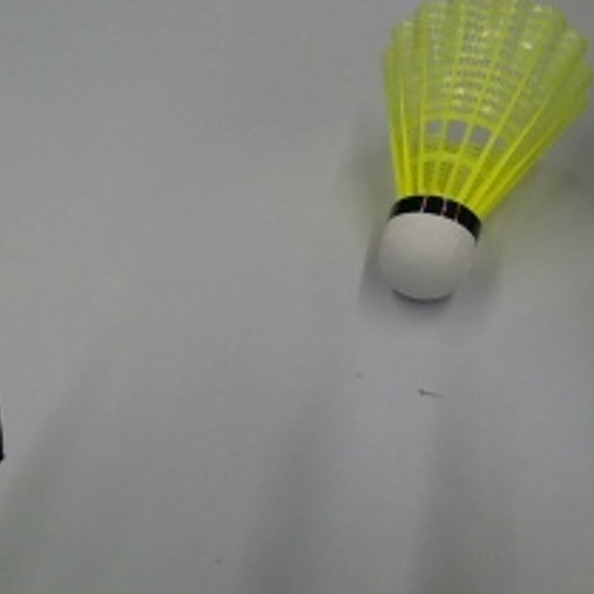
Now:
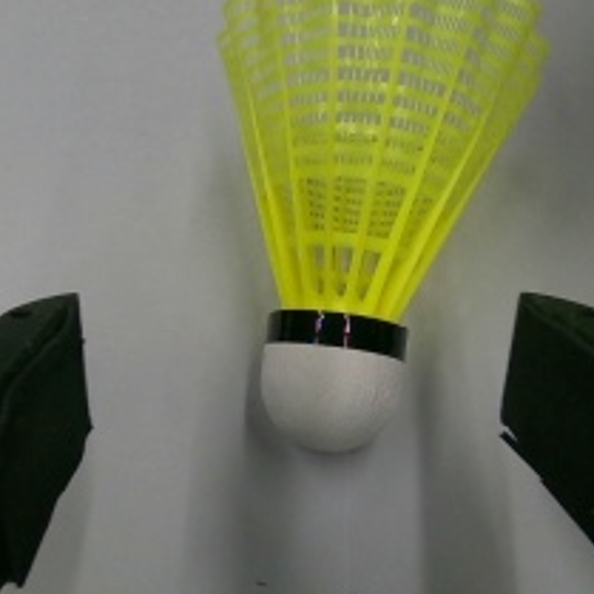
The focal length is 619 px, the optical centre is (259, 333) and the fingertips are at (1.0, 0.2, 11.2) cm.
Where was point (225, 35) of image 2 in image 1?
[389, 51]
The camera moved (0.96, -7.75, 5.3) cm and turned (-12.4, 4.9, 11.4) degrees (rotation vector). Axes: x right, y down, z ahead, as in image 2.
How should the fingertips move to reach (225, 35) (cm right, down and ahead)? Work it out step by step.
Same point in image 1: (389, 51)
Lens distortion: small
Corrected for the turn = (389, 51) rotated by (12.4, -4.9, -11.4) degrees = (269, -145)
Disparity in y = -145 - 35 = -180 px
Pixels from centre = -145 - 333 = -478 px
Depth = (focal length · move down - pixels from centre · move ahead) / disparity = (619 · (-7.75) - (-478) · 5.3) / (-180) = (-4797.25 - (-2533.4)) / (-180) = -2263.85 / (-180) = 12.6 cm
Right of the camera = (x - centre x) · depth / focal length = (225 - 259) · 12.6 / 619 = -0.7 cm
Down from the camera = (y - centre y) · depth / focal length = (35 - 333) · 12.6 / 619 = -6.1 cm
From the fingertips = (right, down, depth) - fingertips = (-0.7, -6.1, 12.6) - (1.0, 0.2, 11.2) = (-1.7, -6.3, 1.4) cm
Is that point where the fingertips would close? no
